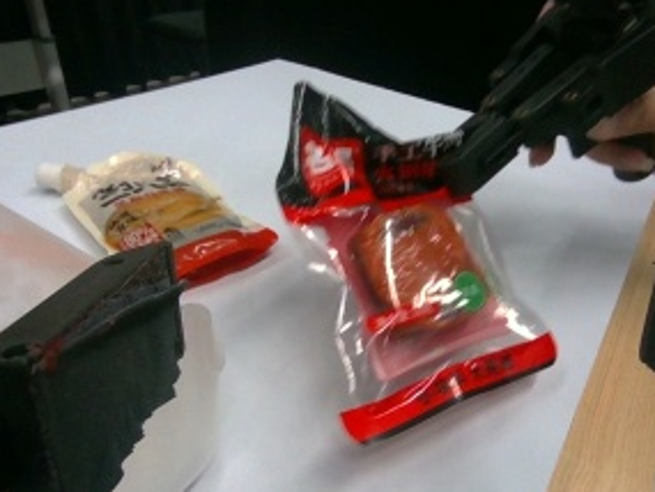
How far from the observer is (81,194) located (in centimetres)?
34.9

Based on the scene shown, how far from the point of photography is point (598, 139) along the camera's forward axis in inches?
9.88

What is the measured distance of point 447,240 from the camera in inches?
8.62

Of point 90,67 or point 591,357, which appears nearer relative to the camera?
point 591,357

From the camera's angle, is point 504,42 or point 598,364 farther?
point 504,42

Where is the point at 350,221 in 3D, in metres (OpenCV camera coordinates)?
(0.010, -0.010, 0.210)

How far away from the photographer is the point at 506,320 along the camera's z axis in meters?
0.217

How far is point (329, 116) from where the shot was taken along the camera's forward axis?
215 millimetres

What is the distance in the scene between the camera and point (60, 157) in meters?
0.414

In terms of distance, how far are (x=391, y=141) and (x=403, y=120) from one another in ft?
1.077

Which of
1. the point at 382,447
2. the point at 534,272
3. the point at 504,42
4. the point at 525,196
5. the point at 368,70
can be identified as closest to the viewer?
the point at 382,447

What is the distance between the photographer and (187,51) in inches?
102.43

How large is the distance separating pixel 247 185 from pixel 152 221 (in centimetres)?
10.1

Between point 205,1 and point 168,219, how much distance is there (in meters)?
1.378

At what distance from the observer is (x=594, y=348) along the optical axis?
0.257 m

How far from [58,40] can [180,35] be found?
70.9cm

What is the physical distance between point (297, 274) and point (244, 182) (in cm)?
12.6

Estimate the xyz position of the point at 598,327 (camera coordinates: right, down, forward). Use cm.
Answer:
(15.4, 4.7, 27.2)

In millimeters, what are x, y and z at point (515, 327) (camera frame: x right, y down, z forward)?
(85, 37, 218)

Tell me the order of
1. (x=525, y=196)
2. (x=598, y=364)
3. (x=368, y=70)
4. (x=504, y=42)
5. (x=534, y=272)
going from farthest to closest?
(x=368, y=70) > (x=504, y=42) > (x=525, y=196) > (x=534, y=272) > (x=598, y=364)

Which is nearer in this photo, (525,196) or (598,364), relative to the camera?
(598,364)

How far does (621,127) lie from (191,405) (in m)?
0.235

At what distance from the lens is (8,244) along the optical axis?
25.5 cm
